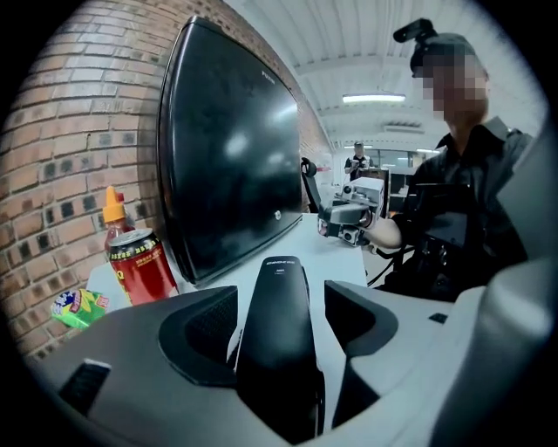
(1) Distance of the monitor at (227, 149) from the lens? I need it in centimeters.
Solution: 18.6 cm.
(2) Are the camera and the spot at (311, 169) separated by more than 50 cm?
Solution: Yes.
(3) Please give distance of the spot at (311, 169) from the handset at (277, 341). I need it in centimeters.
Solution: Looks like 122.8 cm.
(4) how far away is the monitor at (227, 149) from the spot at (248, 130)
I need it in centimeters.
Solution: About 6.9 cm.
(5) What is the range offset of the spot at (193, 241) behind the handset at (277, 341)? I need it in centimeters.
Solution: About 9.6 cm further away.
